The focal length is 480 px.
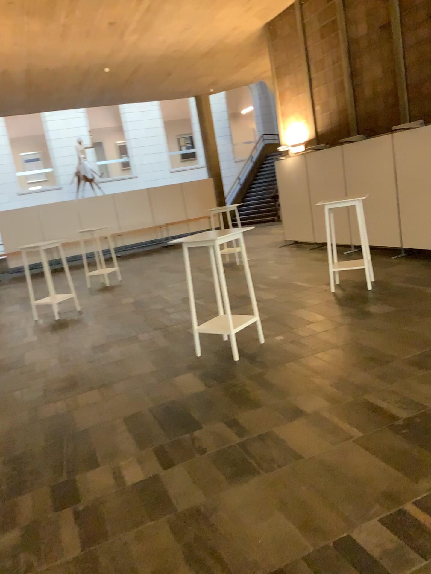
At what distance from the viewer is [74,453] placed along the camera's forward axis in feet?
10.6

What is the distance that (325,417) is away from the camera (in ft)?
10.3

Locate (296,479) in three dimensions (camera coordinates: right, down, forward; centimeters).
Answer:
(44, 106, 255)

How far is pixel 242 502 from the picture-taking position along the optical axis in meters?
2.44

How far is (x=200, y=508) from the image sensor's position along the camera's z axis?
2.45 metres

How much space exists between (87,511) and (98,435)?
33.5 inches

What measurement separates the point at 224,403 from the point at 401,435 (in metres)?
1.30

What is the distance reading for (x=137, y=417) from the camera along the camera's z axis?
142 inches

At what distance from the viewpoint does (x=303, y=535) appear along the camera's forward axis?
215 centimetres

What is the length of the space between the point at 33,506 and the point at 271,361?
2.24m

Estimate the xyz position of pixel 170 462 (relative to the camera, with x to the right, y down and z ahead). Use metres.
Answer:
(-0.27, 1.11, 2.92)

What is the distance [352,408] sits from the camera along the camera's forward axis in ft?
10.5

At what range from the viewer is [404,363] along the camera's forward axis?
374 centimetres

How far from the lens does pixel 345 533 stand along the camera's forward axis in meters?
2.12

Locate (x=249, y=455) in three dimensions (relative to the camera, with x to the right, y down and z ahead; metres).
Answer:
(0.21, 1.04, 2.86)

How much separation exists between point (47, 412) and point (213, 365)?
147 cm

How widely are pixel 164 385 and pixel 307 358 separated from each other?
1266 mm
